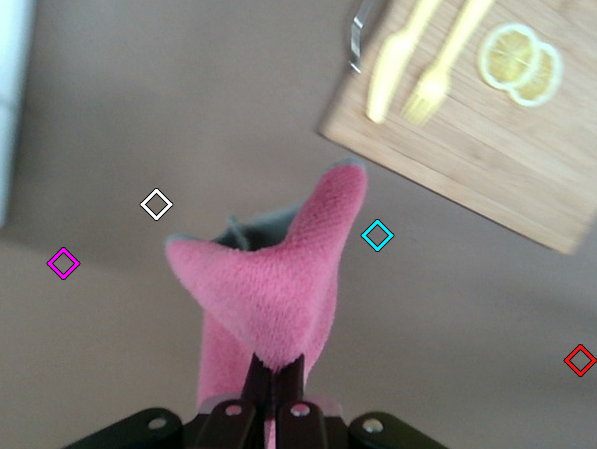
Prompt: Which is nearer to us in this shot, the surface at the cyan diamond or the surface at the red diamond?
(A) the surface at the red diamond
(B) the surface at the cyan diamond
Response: B

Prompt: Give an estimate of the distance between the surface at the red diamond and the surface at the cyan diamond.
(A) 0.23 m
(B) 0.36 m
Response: B

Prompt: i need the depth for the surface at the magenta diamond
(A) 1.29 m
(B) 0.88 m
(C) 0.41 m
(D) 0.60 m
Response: C

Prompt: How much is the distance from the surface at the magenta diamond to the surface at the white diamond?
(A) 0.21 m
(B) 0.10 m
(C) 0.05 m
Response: B

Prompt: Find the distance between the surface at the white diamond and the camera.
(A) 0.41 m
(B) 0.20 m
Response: A

